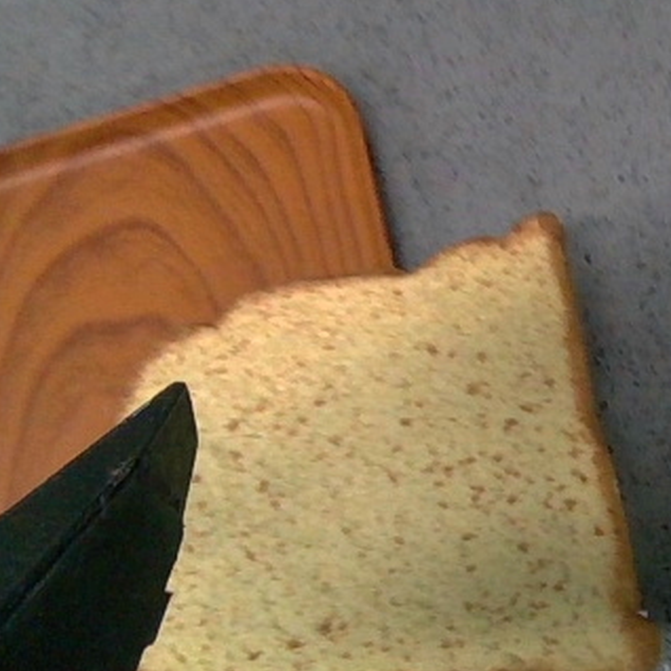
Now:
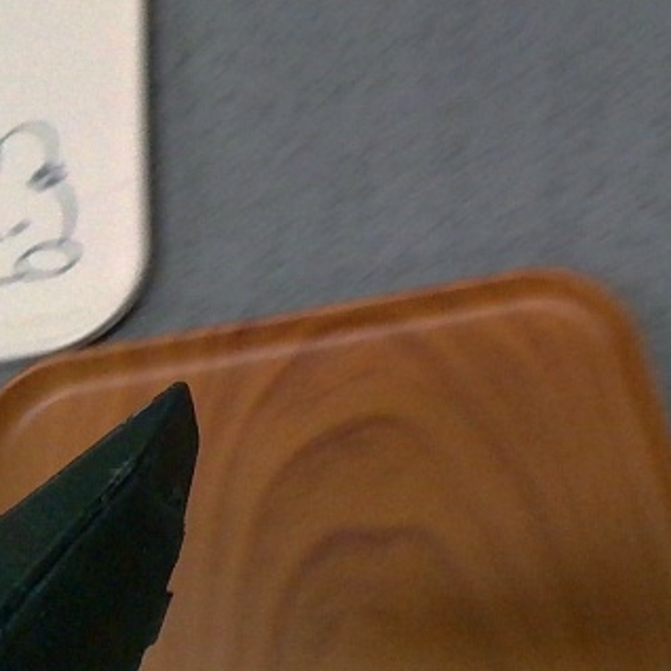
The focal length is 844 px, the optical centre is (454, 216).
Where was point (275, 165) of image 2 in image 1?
[42, 9]
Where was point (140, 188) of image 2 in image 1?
out of view
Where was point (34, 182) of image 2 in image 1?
out of view
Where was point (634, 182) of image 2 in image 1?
out of view
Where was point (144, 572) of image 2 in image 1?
on the gripper
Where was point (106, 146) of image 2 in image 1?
out of view
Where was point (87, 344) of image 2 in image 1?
out of view
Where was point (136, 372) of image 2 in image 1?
out of view
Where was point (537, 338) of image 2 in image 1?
[267, 130]
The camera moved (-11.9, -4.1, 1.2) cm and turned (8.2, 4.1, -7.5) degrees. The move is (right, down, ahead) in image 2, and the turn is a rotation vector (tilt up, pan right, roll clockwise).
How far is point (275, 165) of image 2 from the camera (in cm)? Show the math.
In image 1: (42, 9)
Lens distortion: small
With the camera's turn undone = (42, 9) rotated by (-8.2, -4.1, 7.5) degrees = (1, 72)
Disparity in x = 1 - 275 = -274 px
Pixels from centre = 1 - 454 = -453 px
Depth = (focal length * move right - pixels from centre * move ahead) / disparity = (844 * (-11.9) - (-453) * 1.2) / (-274) = (-10043.6 - (-543.6)) / (-274) = -9500 / (-274) = 34.7 cm
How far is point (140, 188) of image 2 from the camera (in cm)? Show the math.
In image 1: out of view, so can't triangulate
Depth by eye ~ 32.6 cm
